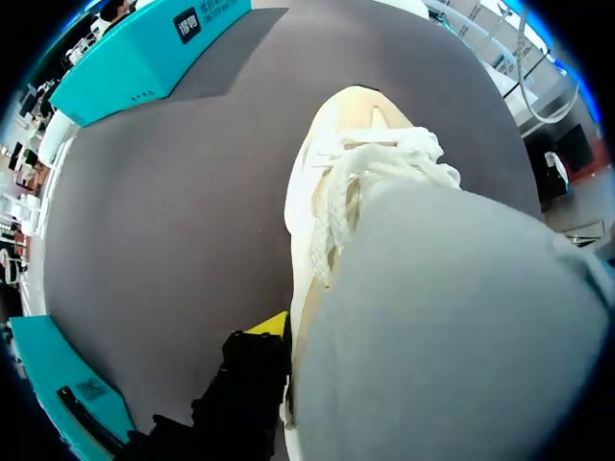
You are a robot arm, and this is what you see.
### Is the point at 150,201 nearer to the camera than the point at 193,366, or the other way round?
The point at 193,366

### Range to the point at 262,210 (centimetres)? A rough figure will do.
16 centimetres

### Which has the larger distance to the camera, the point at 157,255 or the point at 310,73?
The point at 310,73

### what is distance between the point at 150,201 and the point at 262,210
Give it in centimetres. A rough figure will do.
12 centimetres

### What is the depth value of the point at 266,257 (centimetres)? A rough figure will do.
15 centimetres

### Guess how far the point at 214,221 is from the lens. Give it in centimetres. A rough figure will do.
16 centimetres

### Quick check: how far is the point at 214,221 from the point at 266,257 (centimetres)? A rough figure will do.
5 centimetres

